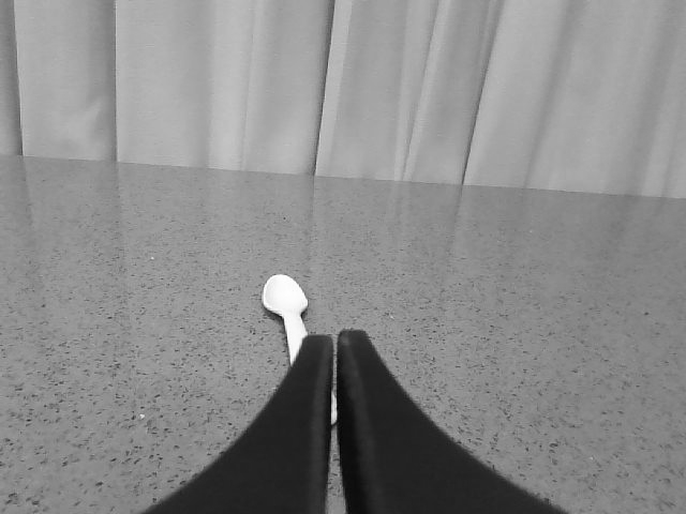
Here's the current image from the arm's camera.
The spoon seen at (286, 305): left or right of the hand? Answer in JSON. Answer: {"result": "left"}
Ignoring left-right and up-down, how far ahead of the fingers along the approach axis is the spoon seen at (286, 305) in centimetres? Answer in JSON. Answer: {"result_cm": 23.1}
